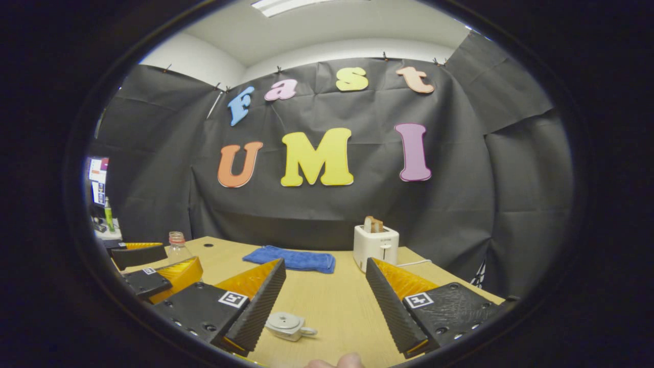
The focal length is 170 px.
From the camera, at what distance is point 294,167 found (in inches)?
29.67

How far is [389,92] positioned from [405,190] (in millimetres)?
601

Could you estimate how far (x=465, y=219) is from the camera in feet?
1.786

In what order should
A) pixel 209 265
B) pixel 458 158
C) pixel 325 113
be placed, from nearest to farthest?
pixel 209 265 → pixel 458 158 → pixel 325 113

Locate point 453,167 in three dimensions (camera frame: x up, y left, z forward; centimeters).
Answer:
(10.8, -56.5, 57.8)

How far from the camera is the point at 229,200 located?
2.536 ft

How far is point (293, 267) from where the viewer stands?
50.8 cm

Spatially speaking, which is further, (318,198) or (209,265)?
(318,198)

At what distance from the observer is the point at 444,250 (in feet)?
1.869

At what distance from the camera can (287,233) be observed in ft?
2.393

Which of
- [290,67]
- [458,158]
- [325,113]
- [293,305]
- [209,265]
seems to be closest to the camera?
[293,305]

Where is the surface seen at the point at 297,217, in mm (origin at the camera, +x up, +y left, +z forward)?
(-151, 147, 725)

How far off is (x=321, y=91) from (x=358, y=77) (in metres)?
0.255

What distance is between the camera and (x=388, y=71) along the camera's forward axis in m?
0.699

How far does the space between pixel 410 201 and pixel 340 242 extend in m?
0.372

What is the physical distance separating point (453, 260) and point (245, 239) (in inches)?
42.27

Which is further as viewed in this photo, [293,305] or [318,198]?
[318,198]

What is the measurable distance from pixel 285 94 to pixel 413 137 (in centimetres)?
77.4

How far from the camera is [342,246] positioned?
705mm

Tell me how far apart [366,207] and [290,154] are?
45.5cm

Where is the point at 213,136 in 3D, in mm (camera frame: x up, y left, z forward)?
(405, 792, 855)

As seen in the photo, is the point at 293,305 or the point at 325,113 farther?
the point at 325,113

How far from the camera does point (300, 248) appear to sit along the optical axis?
724 millimetres
